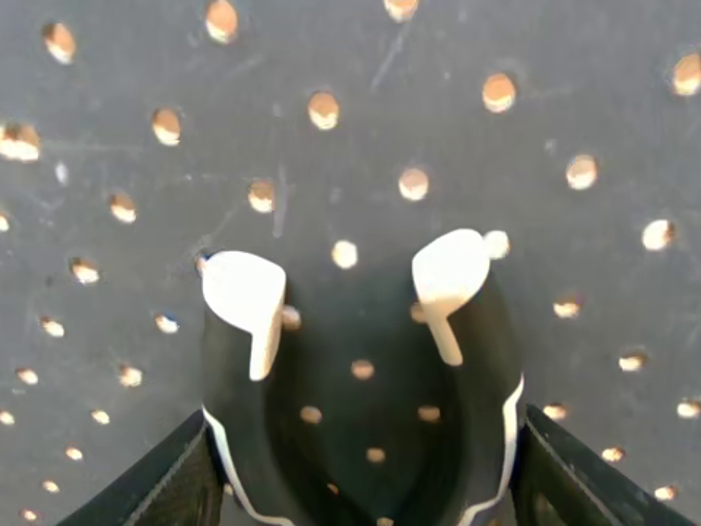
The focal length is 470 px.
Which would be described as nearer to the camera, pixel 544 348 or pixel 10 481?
pixel 544 348

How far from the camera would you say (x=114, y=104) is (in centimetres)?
7.5

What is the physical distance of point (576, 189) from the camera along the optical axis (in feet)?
0.243

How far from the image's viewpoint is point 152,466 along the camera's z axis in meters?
0.076

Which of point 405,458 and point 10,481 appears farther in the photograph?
point 10,481

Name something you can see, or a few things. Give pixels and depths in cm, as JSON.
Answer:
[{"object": "pegboard", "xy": [599, 88], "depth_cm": 6.7}]

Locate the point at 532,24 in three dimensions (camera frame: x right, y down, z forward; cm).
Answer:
(2.5, -3.3, 6.5)

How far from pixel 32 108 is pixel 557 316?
0.316ft

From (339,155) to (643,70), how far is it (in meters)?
0.045

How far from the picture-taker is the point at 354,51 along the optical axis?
0.068 meters

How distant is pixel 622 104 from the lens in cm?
6.8

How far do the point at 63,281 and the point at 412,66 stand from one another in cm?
7.6

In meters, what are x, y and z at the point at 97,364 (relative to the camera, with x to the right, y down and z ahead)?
(-0.054, 0.022, 0.101)

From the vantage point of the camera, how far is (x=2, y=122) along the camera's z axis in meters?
0.079

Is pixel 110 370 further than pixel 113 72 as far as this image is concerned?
Yes

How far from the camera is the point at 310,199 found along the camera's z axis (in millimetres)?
78

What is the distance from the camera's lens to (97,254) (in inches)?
3.48
